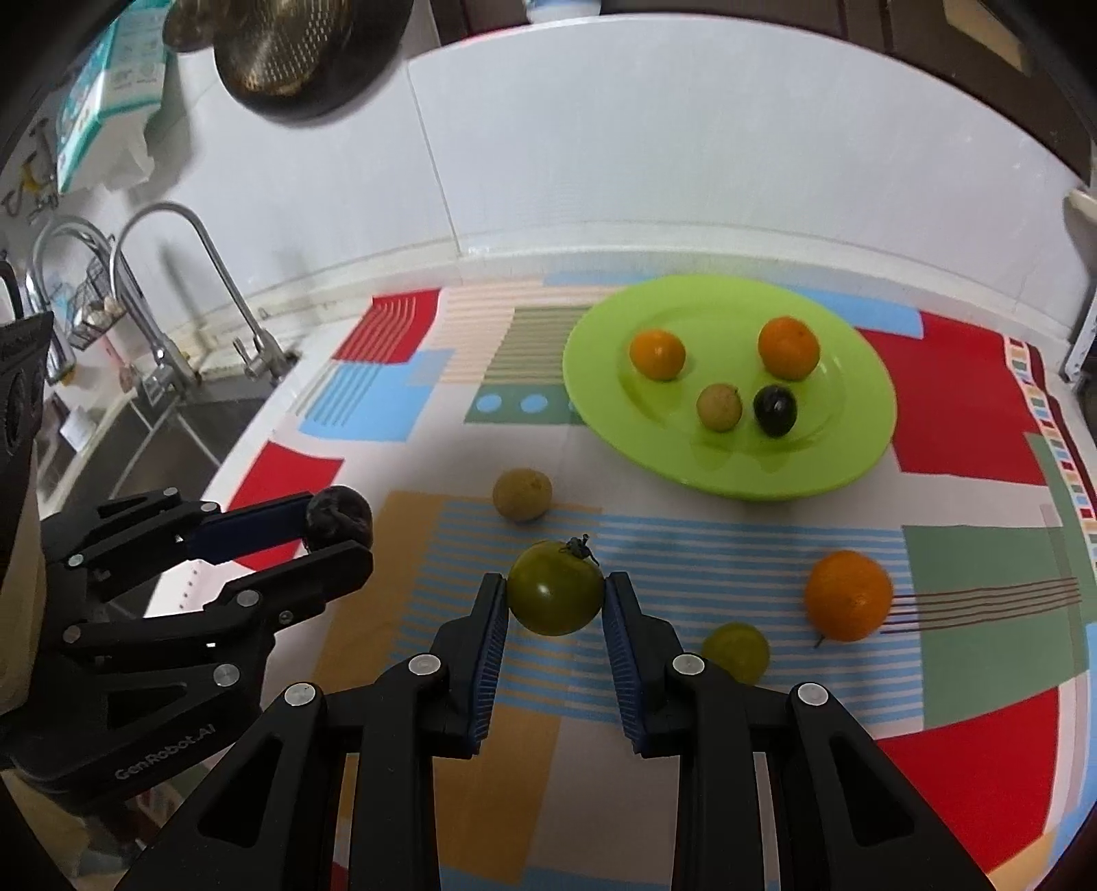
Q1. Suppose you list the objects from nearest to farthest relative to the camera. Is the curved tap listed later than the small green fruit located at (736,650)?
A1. Yes

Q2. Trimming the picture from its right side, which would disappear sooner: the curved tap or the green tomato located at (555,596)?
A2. The green tomato

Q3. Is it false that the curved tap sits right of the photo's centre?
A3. Yes

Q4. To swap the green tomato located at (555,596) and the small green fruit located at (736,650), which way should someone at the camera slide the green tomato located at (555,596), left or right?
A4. Right

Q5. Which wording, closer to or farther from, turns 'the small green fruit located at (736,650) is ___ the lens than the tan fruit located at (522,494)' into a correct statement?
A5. Closer to

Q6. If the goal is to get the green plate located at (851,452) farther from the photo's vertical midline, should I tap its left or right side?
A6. Left

